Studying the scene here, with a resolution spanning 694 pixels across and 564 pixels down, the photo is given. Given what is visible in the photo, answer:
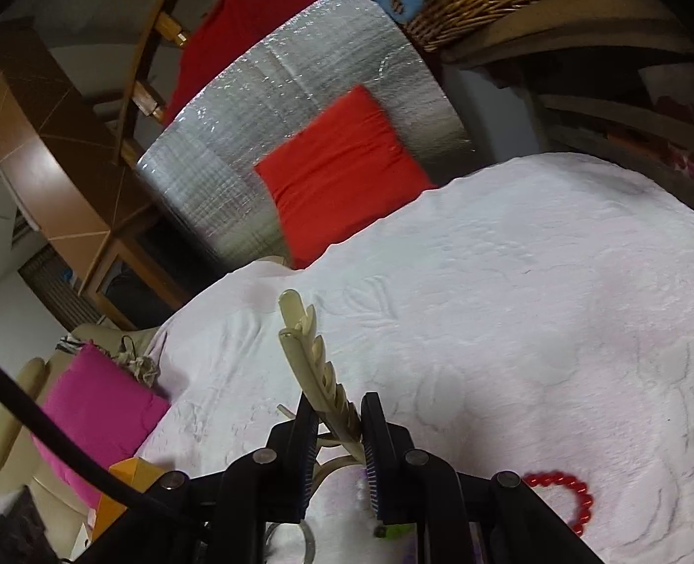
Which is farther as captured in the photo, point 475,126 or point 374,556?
point 475,126

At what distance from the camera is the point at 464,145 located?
2.624ft

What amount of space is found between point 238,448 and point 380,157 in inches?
26.51

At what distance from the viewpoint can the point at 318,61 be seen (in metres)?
0.697

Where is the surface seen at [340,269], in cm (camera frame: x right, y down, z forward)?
(-1.1, -2.3, 53.4)

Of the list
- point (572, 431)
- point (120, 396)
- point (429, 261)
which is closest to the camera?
point (572, 431)

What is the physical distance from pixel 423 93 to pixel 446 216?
51.7 centimetres

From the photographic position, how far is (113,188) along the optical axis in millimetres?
863

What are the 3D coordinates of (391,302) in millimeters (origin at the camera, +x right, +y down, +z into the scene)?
(54, 24, 360)

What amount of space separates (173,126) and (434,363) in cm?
103.6

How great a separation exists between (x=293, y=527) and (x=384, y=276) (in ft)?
1.073

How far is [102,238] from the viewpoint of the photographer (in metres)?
0.814

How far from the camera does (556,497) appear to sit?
11.3 cm

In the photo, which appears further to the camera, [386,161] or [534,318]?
[386,161]

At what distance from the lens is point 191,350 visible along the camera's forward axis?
2.106 ft

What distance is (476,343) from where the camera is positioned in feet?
0.798

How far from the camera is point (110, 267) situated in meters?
0.867

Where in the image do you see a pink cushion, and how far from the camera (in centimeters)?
(94, 415), 48.7 centimeters
